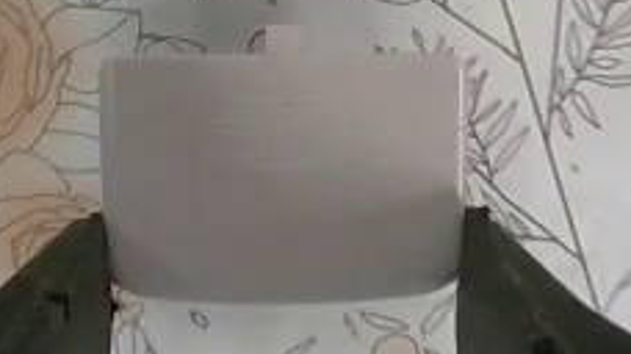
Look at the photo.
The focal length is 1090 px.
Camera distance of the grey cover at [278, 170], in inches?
approximately 6 in
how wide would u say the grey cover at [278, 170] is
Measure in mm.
approximately 49 mm
